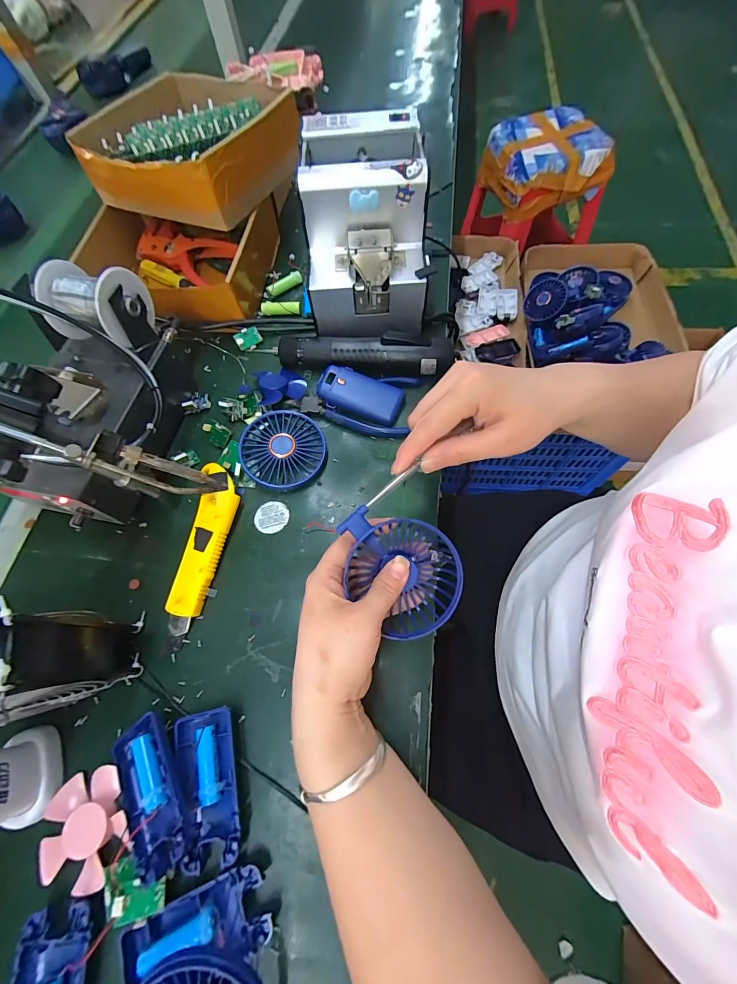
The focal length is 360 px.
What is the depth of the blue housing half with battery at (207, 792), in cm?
26.9
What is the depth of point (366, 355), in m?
0.394
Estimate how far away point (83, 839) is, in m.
0.255
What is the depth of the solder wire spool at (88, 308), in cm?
33.4
